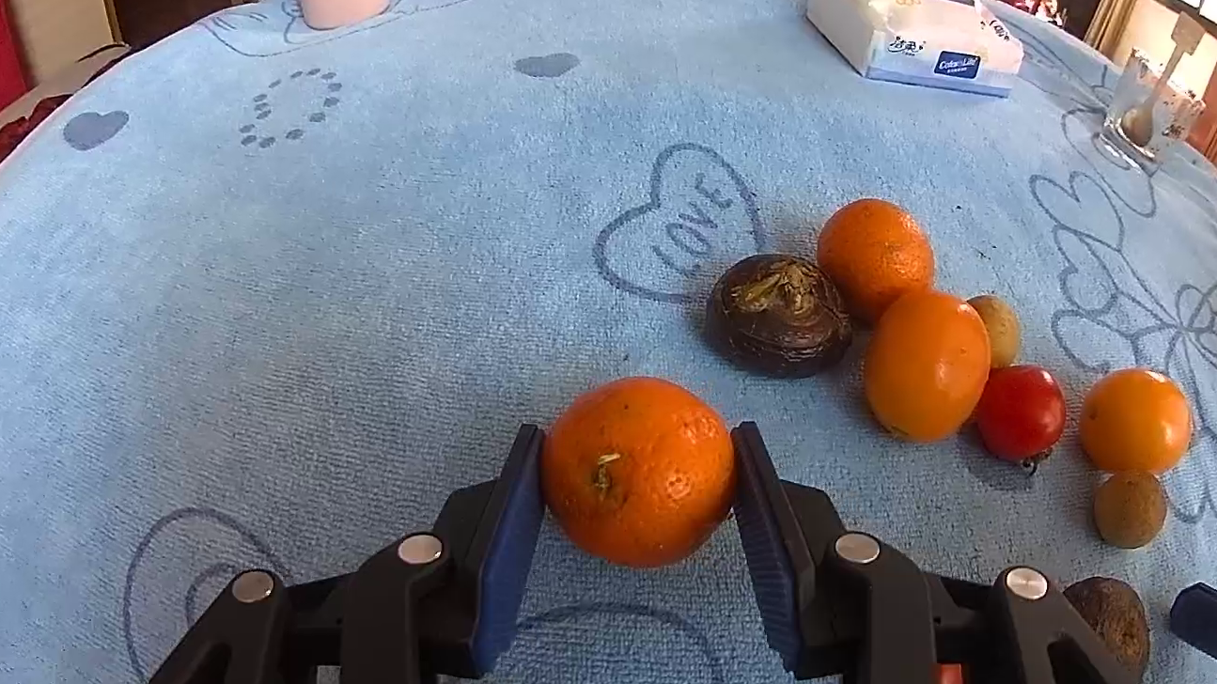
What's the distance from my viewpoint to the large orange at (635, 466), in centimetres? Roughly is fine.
10 cm.
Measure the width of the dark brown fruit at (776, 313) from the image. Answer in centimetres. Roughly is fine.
4 cm.
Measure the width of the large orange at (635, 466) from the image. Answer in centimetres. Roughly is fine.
4 cm.
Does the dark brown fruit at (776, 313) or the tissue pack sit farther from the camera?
The tissue pack.
